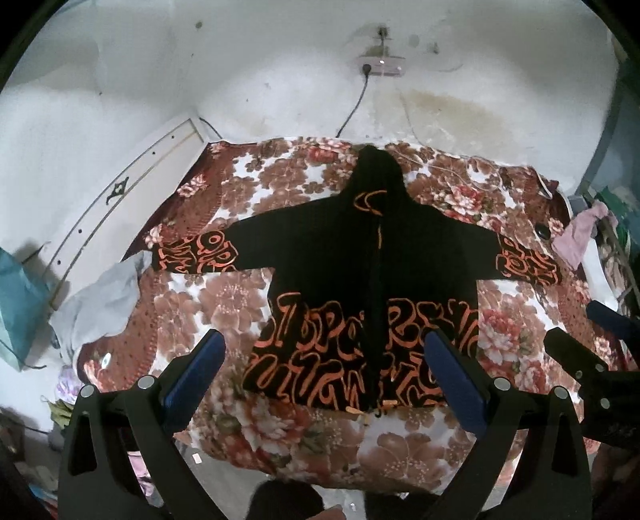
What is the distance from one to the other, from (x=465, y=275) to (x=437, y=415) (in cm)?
41.1

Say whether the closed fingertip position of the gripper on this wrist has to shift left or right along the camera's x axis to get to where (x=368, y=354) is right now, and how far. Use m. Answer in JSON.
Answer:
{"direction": "right", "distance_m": 0.105}

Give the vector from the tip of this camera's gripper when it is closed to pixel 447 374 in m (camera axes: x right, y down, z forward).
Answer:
(0.052, 0.012, -0.044)

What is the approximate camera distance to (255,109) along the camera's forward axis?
39.62 inches

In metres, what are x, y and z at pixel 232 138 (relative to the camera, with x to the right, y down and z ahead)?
(-0.499, -0.685, 1.152)

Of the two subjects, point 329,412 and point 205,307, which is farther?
point 205,307

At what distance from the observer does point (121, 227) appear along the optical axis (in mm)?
729

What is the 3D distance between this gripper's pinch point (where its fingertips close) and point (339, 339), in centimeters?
46.4

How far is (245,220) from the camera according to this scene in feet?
2.720

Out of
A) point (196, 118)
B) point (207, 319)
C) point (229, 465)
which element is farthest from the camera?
point (196, 118)

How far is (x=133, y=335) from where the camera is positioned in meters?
0.551

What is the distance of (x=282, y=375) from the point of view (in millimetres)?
497

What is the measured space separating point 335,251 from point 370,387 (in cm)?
39.2

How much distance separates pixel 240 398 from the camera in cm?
47.3

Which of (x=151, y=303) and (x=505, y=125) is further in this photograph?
(x=505, y=125)

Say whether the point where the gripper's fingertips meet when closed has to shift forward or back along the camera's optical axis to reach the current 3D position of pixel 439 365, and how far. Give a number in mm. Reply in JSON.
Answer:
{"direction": "back", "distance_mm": 36}

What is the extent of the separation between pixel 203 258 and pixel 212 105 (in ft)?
2.893

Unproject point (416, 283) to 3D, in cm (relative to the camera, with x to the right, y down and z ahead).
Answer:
(25.2, 5.3, 63.6)

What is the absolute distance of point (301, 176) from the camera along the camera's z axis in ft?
3.181

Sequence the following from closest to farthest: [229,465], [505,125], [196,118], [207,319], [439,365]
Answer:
[439,365]
[229,465]
[207,319]
[505,125]
[196,118]

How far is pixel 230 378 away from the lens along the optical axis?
50.4 cm

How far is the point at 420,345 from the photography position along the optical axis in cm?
52.7

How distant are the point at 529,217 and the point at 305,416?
1.142 meters

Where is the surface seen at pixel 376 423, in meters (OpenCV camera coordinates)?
(0.113, 0.345, 0.439)

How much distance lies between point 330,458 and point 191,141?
4.681 ft

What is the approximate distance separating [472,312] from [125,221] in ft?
4.125

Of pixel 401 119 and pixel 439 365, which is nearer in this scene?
pixel 439 365
